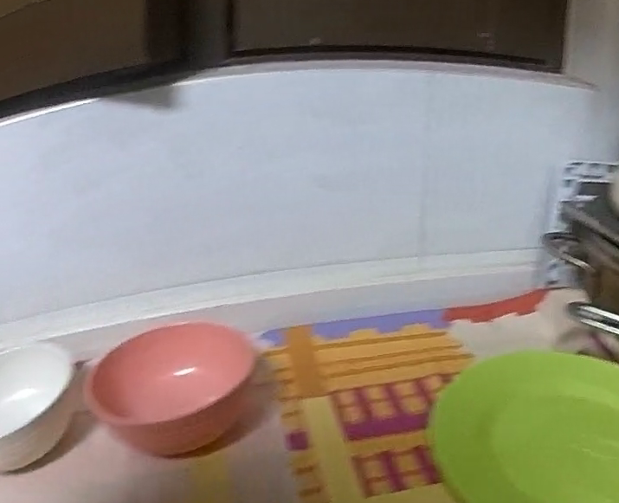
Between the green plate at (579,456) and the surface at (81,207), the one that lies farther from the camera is the surface at (81,207).
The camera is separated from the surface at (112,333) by 0.464 m.
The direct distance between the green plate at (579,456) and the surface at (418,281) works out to 0.234 m.
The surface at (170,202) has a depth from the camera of 0.452 m.
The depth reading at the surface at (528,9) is 0.499 m.
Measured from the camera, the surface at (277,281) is 0.493 m away.
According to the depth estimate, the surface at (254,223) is 0.473 m from the camera.
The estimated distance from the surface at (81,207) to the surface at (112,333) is 0.117 m.
